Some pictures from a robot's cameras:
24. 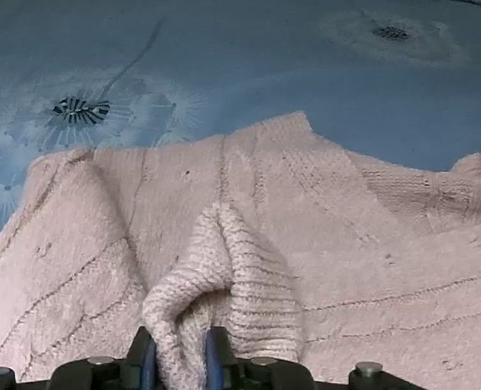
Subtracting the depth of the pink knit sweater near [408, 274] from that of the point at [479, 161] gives 80 mm.
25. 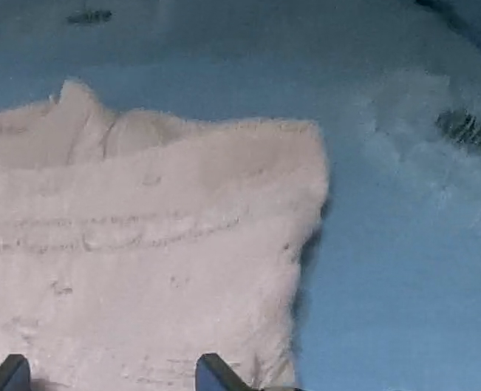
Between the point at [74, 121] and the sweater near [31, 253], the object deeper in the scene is the point at [74, 121].
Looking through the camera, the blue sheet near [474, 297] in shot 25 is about 237 mm away.
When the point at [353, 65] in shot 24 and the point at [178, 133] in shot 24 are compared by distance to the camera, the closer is the point at [178, 133] in shot 24.
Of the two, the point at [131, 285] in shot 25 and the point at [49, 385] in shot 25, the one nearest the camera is the point at [49, 385] in shot 25.
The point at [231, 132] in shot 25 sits 271 mm from the camera.
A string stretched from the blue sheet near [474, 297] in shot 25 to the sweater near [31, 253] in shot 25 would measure 201 mm.
